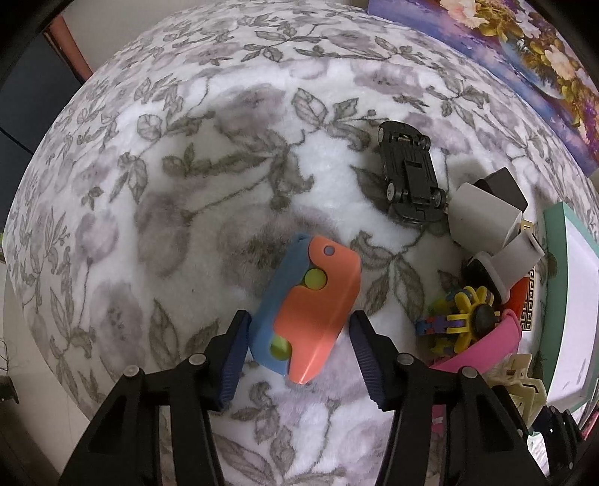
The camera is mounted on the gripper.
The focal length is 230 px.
Distance of the spot at pixel (144, 199) from the lens?
Answer: 13.6 cm
Please determine how far apart the spot at pixel (392, 351) and the spot at pixel (260, 196) are.
Answer: 11.0 cm
What margin of depth does the spot at pixel (301, 448) have over the spot at pixel (392, 351)?
Answer: 2.4 cm
